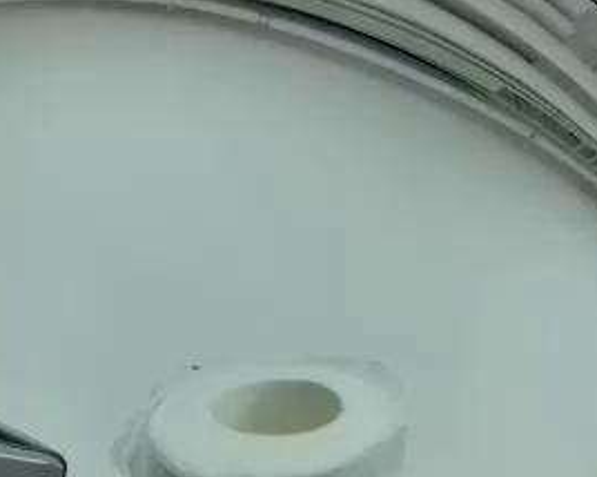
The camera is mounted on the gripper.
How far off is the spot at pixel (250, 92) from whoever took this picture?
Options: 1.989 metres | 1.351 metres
1.351 metres
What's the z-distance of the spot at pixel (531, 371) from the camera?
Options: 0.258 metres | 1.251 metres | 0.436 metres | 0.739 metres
1.251 metres
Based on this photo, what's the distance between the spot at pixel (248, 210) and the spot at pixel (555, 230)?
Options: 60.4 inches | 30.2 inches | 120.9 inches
60.4 inches
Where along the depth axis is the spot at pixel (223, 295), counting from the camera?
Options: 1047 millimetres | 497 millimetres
1047 millimetres
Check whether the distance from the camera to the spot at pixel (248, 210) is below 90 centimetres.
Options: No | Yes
No
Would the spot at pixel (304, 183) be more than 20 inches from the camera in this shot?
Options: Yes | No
Yes
